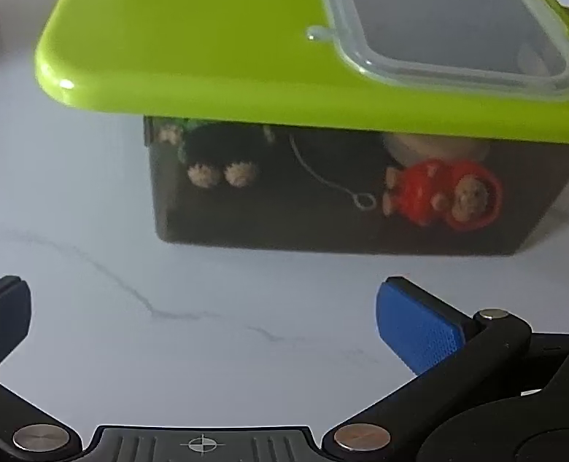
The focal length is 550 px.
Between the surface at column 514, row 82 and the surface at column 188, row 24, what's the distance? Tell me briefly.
They're about 0.184 m apart.
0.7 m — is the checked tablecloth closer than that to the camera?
The camera can't see the checked tablecloth from here.
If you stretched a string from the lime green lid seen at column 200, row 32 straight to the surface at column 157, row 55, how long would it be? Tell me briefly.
The distance is about 0.031 m.
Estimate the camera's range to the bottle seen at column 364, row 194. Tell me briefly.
This photo doesn't show any bottle.
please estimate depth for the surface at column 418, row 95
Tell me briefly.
About 0.262 m.
